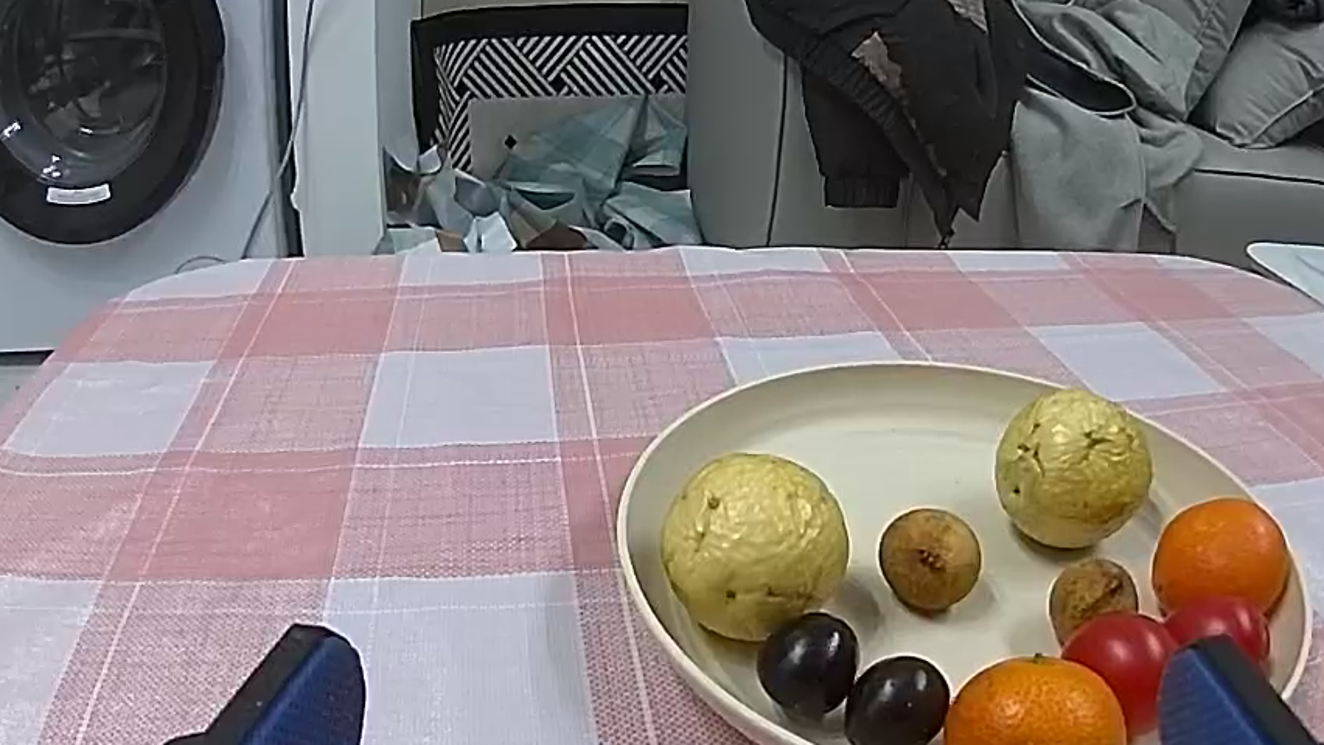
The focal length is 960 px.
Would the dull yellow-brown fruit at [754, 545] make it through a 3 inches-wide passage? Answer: yes
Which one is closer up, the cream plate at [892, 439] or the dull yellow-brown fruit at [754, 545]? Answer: dull yellow-brown fruit
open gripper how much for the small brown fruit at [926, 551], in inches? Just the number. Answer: 1.1
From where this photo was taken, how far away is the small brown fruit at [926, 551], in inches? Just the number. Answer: 9.8
